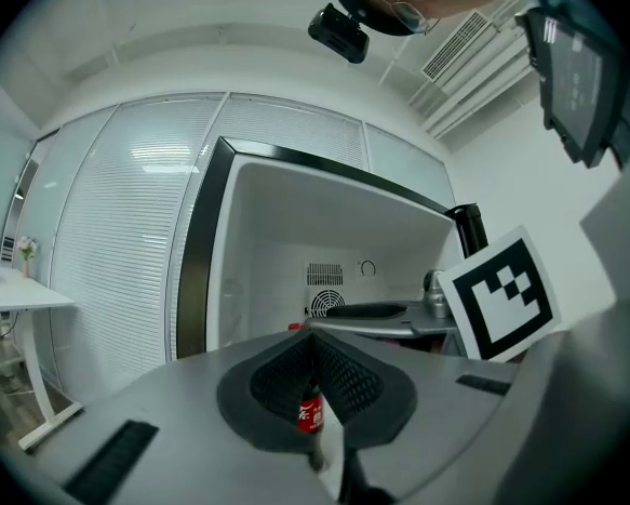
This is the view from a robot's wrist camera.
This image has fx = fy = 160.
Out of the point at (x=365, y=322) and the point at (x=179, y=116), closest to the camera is the point at (x=365, y=322).
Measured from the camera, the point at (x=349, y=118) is 0.963 metres away.
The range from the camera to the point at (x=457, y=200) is 1.193 metres.
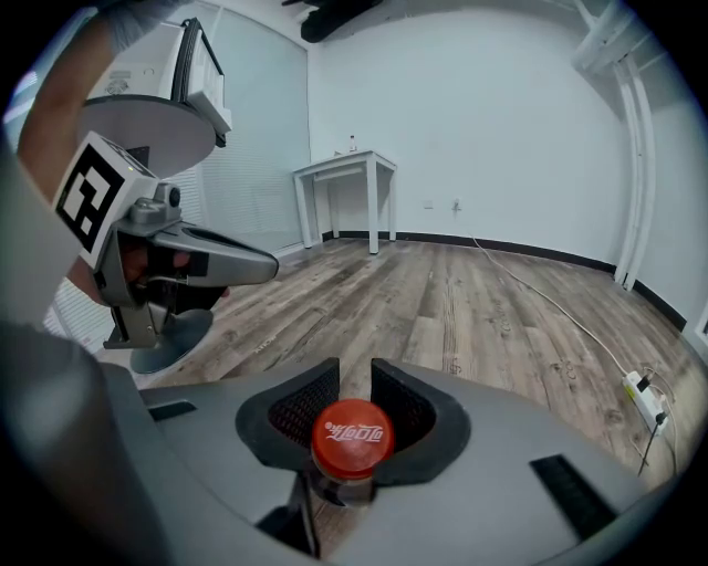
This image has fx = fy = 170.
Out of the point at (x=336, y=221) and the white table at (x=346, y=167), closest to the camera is the white table at (x=346, y=167).
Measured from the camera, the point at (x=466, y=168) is 1.072 metres away.
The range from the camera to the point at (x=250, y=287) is 0.787 metres.
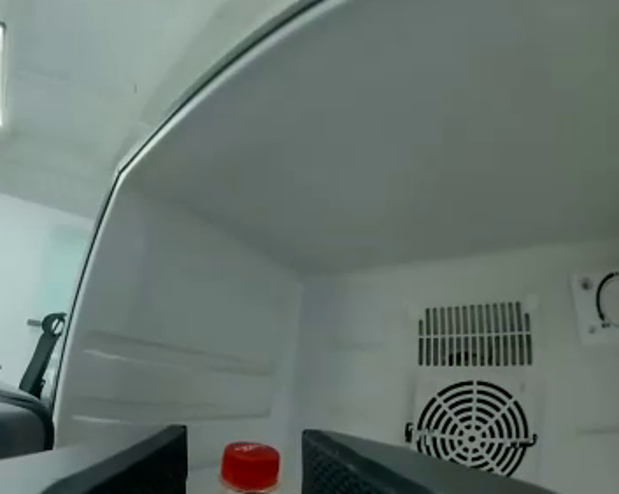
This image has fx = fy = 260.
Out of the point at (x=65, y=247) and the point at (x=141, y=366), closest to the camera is the point at (x=141, y=366).
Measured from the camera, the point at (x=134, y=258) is 0.168 metres away.
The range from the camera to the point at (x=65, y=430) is 0.096 metres.
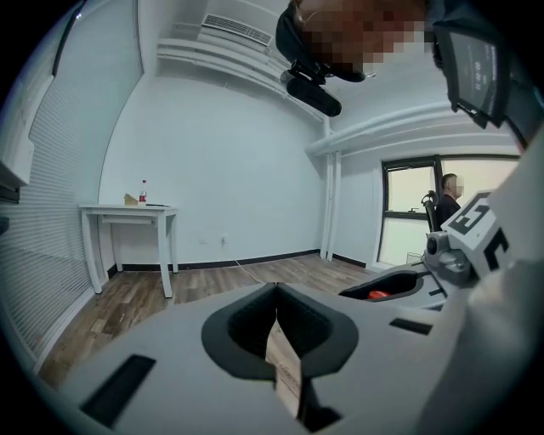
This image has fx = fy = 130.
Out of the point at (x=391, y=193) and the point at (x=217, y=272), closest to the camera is the point at (x=217, y=272).
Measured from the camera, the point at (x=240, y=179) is 1.536 metres away.
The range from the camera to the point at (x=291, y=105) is 1.854 metres.
